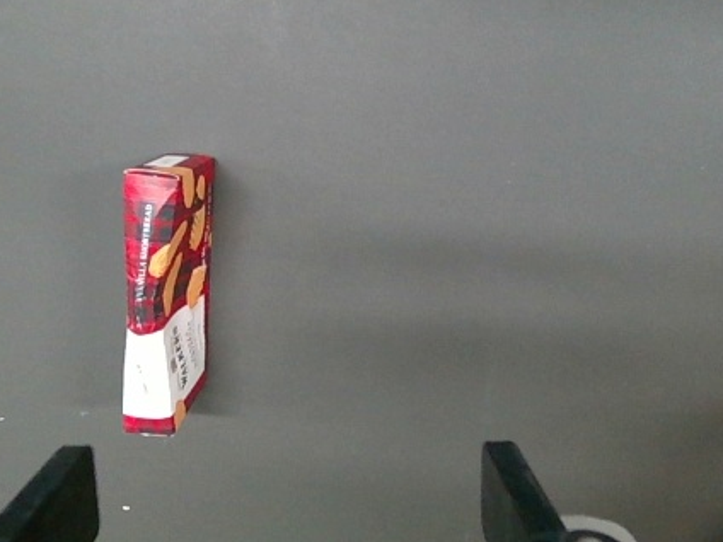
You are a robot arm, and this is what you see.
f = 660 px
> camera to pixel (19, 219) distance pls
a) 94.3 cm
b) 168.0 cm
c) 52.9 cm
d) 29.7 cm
c
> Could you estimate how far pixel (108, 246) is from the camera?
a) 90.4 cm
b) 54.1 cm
b
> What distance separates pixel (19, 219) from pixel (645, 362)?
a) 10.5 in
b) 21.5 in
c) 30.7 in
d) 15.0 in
b
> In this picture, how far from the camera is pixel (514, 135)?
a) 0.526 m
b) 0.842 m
a
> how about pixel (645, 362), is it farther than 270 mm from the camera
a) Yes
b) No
a
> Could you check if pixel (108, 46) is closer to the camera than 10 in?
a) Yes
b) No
b
